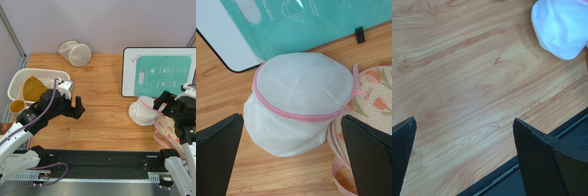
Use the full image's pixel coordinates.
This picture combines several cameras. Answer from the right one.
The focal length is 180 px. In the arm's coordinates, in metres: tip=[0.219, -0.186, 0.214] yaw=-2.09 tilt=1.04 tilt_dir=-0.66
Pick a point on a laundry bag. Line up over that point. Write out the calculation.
Laundry bag: pixel (566, 28)
Spot straight below the gripper: (440, 124)
Offset right in the image ≈ 0.243 m
Offset up in the image ≈ 0.198 m
Image right, in the arm's axes = (cos(yaw), sin(yaw)) = (cos(-2.09), sin(-2.09)) = (-0.496, -0.868)
Image up, in the arm's axes = (-sin(yaw), cos(yaw)) = (0.868, -0.496)
Move = offset right × image right + offset up × image up = 0.243 × (-0.496, -0.868) + 0.198 × (0.868, -0.496) = (0.051, -0.309) m
Target = tip + move = (0.219, -0.186) + (0.051, -0.309) = (0.270, -0.495) m
Length of the move = √(0.051² + (-0.309)²) = 0.313 m
Lined up already (within 0.02 m)? 0.313 ≥ 0.02, so no
